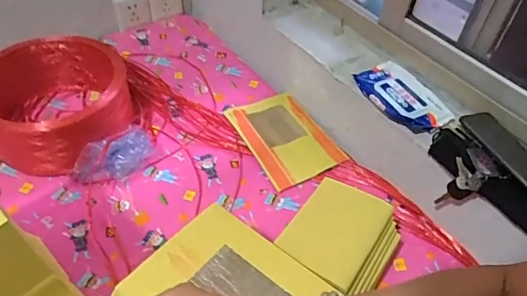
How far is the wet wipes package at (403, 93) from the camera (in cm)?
77.5
